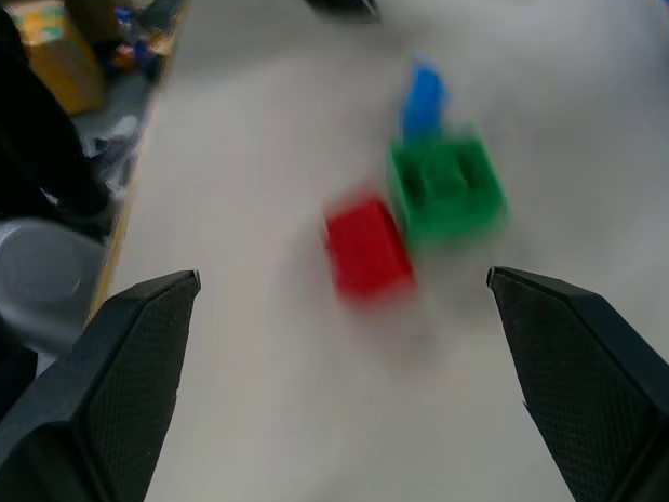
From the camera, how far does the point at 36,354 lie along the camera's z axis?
294 mm

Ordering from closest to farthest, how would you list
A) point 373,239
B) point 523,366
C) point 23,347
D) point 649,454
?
1. point 649,454
2. point 523,366
3. point 373,239
4. point 23,347

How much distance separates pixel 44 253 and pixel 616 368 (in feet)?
1.16

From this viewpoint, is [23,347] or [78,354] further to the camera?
[23,347]

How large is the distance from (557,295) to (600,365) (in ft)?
0.05

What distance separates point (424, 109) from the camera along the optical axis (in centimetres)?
17.9

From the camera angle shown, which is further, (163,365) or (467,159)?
(467,159)

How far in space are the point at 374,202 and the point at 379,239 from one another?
16mm

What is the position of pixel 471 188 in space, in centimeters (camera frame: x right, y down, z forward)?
(5.0, -2.3, 15.5)

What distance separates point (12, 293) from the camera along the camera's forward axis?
28.3 cm

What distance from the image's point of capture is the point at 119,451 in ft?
0.20

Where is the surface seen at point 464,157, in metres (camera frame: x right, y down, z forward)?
(0.049, -0.035, 0.161)

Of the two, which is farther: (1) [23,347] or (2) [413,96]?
(1) [23,347]

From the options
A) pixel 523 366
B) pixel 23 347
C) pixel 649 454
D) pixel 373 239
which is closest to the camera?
pixel 649 454

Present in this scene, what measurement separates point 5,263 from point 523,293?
330mm

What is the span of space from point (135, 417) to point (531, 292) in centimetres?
7.6

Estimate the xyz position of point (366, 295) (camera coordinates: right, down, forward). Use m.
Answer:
(0.011, 0.015, 0.148)

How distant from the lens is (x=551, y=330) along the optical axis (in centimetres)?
7.8

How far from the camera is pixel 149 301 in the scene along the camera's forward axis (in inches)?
2.98

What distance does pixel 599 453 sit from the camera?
65 millimetres

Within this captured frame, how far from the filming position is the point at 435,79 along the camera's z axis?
185 mm

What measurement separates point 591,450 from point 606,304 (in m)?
0.02

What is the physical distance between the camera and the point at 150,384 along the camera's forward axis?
0.07m
